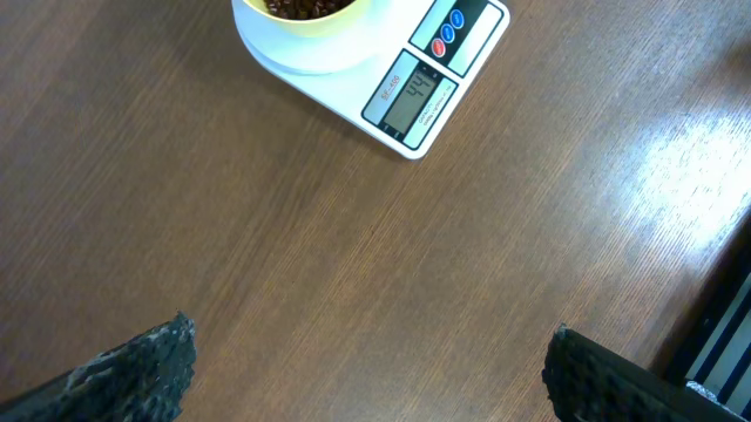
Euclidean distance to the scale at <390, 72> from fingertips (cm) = 26.5
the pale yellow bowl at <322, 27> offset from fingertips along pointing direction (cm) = 23.8
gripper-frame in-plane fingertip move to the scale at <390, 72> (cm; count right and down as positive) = (1.2, -3.7)
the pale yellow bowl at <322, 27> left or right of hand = left
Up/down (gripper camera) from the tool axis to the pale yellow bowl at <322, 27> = up
